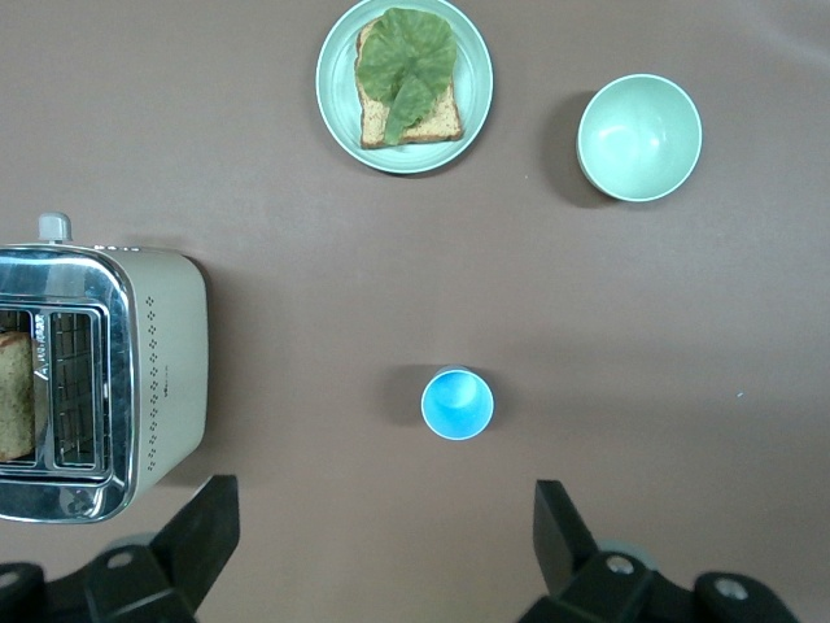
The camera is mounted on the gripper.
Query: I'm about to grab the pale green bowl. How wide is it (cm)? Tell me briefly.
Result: Around 13.2cm, I'd say.
